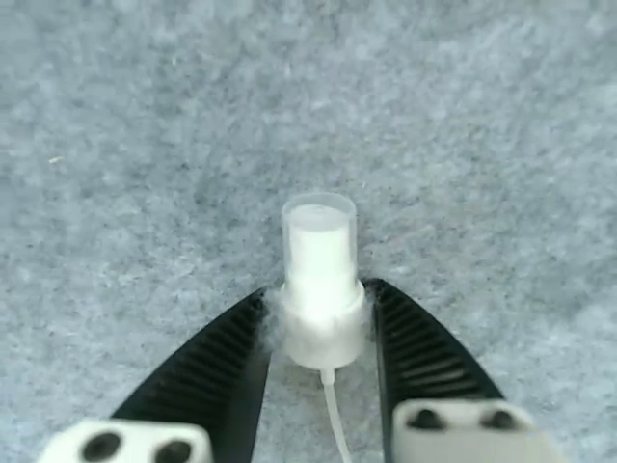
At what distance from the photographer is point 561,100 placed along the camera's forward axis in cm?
9.0

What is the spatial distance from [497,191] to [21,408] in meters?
0.174

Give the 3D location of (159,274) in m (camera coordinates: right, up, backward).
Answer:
(-0.041, -0.012, -0.120)

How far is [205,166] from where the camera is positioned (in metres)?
0.102

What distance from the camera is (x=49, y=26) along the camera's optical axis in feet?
0.284

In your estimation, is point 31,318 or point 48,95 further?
point 31,318

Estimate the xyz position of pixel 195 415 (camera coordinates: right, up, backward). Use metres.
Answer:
(-0.022, -0.036, -0.085)

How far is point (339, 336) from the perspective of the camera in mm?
113

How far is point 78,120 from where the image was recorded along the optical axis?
97 millimetres

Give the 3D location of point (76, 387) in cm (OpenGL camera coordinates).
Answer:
(-7.9, -5.3, -14.9)

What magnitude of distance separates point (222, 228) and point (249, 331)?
27 millimetres

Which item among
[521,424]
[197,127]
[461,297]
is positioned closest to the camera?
[521,424]

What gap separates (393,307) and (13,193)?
10.0 cm

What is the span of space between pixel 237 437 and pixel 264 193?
5.4cm

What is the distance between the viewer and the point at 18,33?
87mm

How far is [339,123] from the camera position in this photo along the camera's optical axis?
9.5 cm

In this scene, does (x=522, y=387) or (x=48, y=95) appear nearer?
(x=48, y=95)

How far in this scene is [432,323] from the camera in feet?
0.348

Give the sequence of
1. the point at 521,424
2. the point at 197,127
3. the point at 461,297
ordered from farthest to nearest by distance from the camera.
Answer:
the point at 461,297
the point at 197,127
the point at 521,424

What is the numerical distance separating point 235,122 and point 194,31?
0.019m

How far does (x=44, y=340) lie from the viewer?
0.137 meters

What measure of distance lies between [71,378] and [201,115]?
0.349 feet

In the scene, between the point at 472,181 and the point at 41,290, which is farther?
the point at 41,290
